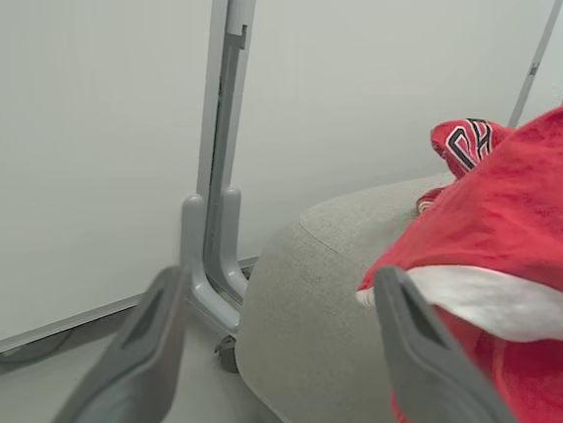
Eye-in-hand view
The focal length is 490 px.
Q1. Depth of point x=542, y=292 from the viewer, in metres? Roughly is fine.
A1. Looks like 0.19 metres.

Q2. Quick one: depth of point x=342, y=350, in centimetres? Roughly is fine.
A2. It's about 46 centimetres away.

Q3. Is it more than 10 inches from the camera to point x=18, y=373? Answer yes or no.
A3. Yes

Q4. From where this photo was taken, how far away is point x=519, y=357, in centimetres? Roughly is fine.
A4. I'd estimate 20 centimetres.

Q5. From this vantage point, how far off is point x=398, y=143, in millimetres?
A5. 1146 millimetres, roughly.

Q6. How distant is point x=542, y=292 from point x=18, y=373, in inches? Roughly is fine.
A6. My estimate is 30 inches.

